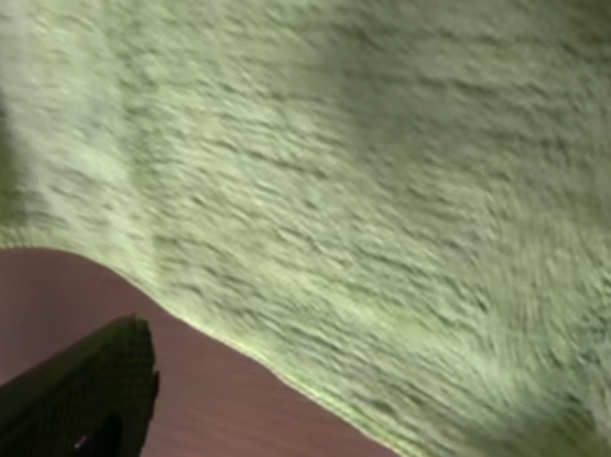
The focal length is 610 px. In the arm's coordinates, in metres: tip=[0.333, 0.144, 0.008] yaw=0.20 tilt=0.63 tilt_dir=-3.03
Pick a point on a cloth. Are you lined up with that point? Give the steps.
Cloth: at (435, 75)
Spot straight below the gripper: (451, 301)
Error right in the image: about -0.007 m
Error up in the image: about 0.041 m
Image right, in the arm's axes = (cos(yaw), sin(yaw)) = (cos(0.20), sin(0.20)) = (0.980, 0.199)
Image up, in the arm's axes = (-sin(yaw), cos(yaw)) = (-0.199, 0.980)
Move = error right * image right + error up * image up = -0.007 * (0.980, 0.199) + 0.041 * (-0.199, 0.980) = (-0.015, 0.039) m
Goal = tip + move = (0.333, 0.144) + (-0.015, 0.039) = (0.318, 0.183) m
Length of the move = sqrt((-0.015)^2 + 0.039^2) = 0.042 m
Lined up (within 0.02 m)? 0.042 >= 0.02, so no
